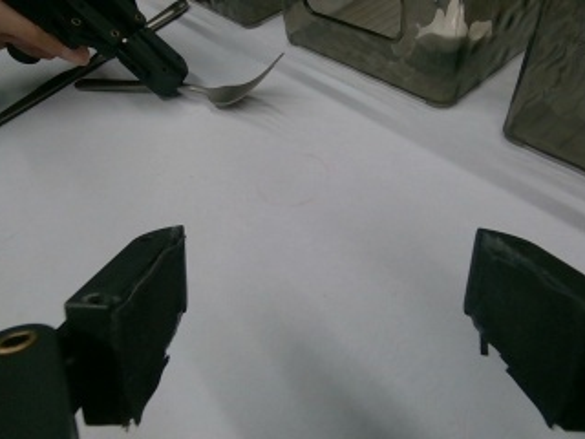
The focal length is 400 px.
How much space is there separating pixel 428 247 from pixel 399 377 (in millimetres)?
57

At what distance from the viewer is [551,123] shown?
186mm

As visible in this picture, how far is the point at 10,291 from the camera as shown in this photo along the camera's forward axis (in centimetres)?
20.0

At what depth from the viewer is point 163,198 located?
222 mm

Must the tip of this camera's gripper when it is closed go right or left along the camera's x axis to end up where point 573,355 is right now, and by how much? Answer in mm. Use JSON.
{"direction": "right", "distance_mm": 39}

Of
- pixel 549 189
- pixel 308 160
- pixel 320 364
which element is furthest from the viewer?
pixel 308 160

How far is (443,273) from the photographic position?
16.2 cm

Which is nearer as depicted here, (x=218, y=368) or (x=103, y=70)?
(x=218, y=368)

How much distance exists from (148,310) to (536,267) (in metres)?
0.073

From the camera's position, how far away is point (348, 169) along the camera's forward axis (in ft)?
0.687

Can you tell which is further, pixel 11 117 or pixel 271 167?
pixel 11 117

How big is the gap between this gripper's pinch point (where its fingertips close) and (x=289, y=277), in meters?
0.066

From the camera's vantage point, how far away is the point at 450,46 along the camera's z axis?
0.205m

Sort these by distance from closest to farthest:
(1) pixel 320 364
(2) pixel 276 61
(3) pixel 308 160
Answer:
(1) pixel 320 364, (3) pixel 308 160, (2) pixel 276 61

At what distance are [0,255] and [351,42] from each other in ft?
0.797

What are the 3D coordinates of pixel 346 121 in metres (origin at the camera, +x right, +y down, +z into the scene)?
(0.032, -0.058, 0.235)

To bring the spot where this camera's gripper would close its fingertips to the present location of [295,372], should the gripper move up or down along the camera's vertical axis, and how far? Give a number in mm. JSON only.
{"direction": "down", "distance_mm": 51}

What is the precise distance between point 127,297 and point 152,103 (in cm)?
25.4

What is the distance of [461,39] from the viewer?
202 mm

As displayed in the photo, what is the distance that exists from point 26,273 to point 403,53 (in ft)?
0.781

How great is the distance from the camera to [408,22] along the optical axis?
0.695 ft

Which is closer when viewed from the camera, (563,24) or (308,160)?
(563,24)

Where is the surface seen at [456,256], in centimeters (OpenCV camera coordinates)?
(6.8, 1.6, 16.6)

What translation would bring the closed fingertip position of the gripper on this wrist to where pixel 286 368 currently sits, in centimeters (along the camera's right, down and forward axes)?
(-1.0, 5.0, 3.8)

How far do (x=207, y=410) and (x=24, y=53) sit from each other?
297 mm

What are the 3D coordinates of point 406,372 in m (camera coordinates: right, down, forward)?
(0.041, 0.054, 0.141)

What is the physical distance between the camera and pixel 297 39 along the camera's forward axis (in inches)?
11.72
